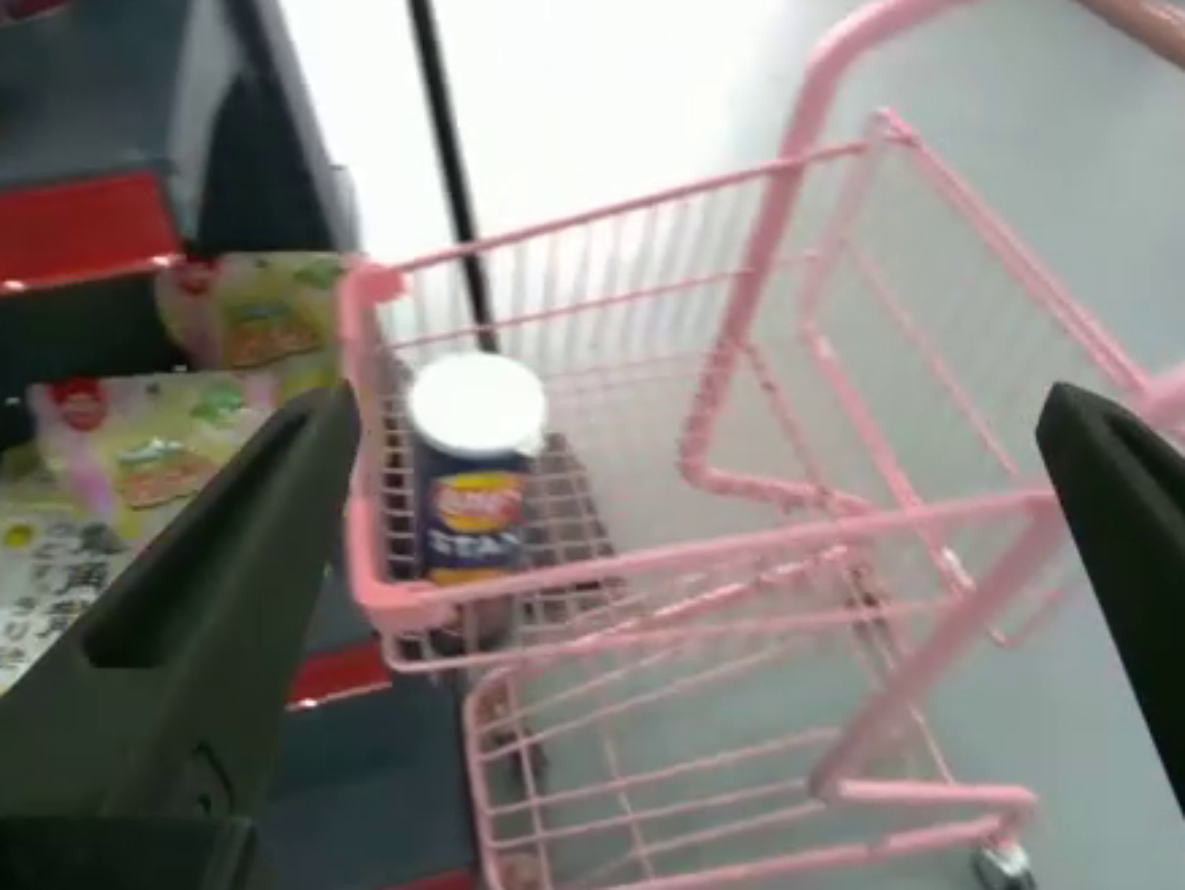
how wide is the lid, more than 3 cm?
Yes.
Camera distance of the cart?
114.0 cm.
